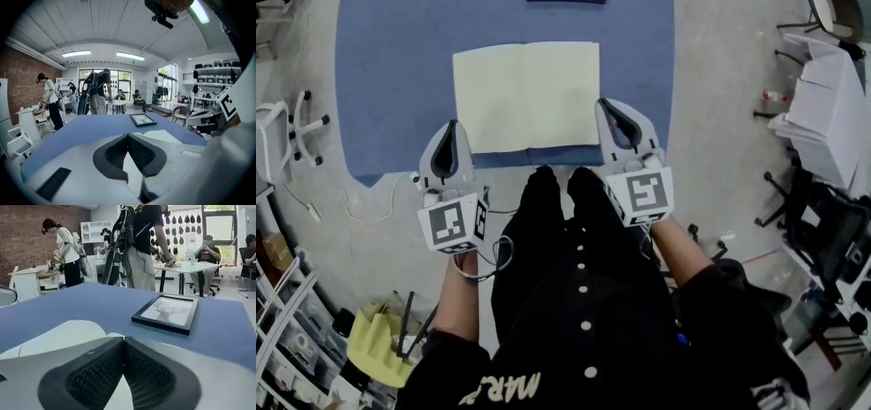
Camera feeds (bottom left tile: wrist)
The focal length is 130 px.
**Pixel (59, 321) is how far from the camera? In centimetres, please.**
About 39.4 cm.

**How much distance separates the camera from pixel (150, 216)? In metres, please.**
Somewhere near 0.996 m.

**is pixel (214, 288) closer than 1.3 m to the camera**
No.

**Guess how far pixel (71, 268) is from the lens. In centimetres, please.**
The depth is 193.9 cm.

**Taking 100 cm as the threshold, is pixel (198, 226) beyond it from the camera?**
Yes.

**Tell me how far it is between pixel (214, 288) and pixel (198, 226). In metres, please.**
Around 1.815 m, point to point.

